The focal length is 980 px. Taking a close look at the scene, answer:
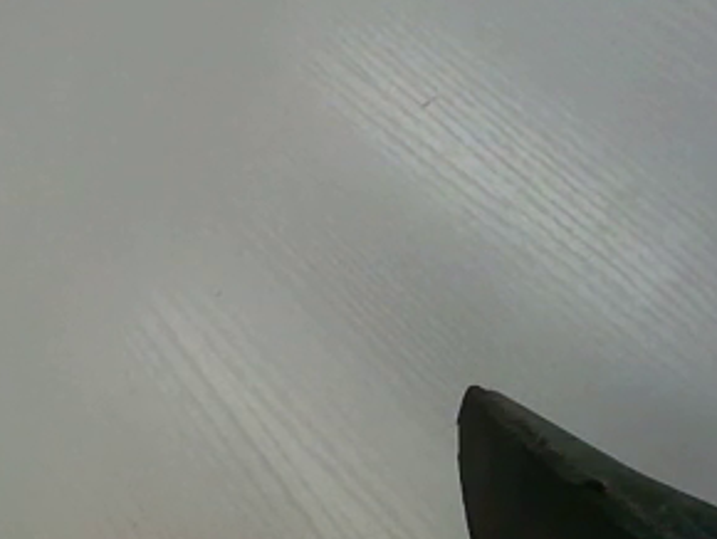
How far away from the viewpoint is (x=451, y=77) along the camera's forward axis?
12.64 inches

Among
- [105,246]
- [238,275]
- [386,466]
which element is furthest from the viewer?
[105,246]

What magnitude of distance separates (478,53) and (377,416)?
0.119 metres

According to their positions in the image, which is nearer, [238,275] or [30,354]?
[238,275]

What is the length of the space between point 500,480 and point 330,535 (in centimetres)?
18.5

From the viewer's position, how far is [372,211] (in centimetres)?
32.2

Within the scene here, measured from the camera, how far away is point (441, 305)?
0.306 m

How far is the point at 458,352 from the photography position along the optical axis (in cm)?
30.1

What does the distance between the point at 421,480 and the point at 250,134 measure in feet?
0.442

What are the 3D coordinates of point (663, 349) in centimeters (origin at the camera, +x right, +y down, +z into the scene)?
(8.1, 2.2, 27.8)

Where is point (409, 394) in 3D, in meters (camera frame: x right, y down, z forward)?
(0.015, 0.038, 0.304)

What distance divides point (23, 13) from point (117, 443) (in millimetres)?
195

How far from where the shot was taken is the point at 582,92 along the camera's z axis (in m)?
0.303

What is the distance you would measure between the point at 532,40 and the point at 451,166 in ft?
0.148

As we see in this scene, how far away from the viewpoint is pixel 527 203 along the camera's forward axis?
0.302 meters

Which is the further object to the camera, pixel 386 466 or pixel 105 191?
pixel 105 191

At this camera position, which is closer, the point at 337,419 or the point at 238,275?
the point at 337,419

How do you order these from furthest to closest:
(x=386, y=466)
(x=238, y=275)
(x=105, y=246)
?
(x=105, y=246) > (x=238, y=275) > (x=386, y=466)

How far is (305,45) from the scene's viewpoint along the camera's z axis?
0.346m

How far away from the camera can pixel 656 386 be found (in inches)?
10.91

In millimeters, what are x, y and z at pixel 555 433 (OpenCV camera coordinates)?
(24, 21, 126)

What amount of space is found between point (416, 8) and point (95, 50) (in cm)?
13.7

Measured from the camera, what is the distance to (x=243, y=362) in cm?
32.9
